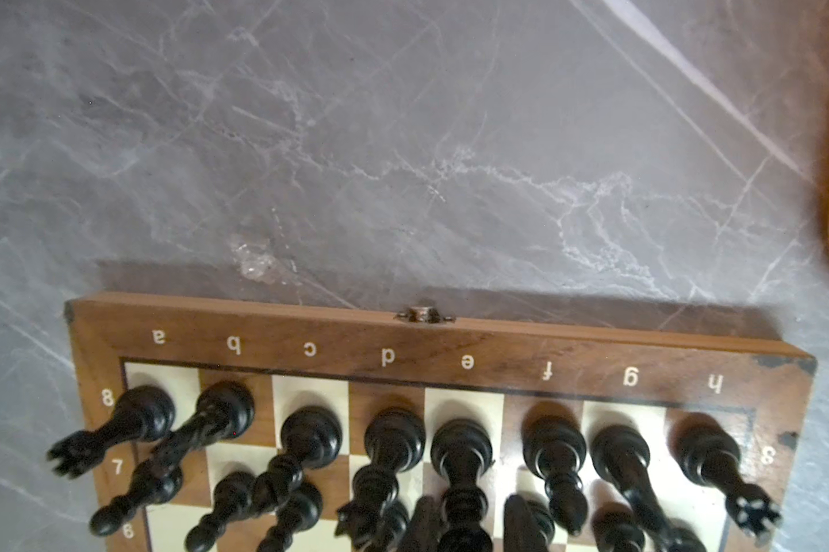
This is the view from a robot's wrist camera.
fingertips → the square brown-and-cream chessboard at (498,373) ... 41 mm.
